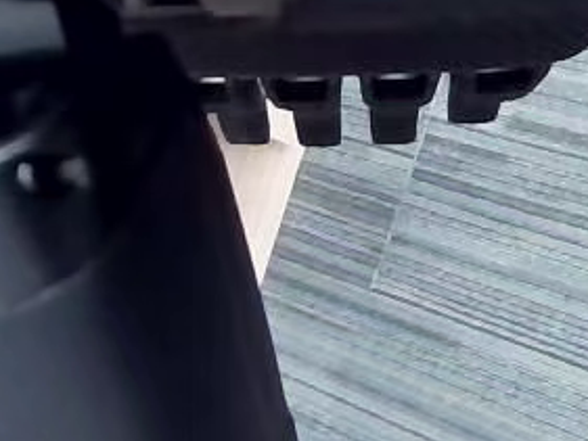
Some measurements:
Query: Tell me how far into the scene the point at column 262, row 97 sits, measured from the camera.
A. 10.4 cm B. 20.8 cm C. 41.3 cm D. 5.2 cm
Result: A
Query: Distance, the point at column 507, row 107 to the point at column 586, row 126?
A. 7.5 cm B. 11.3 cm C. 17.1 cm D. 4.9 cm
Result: A
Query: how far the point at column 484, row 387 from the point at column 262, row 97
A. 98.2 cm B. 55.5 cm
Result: B
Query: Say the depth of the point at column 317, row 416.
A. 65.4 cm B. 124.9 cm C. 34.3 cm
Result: A
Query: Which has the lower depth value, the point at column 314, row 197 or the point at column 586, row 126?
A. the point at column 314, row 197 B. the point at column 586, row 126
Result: B
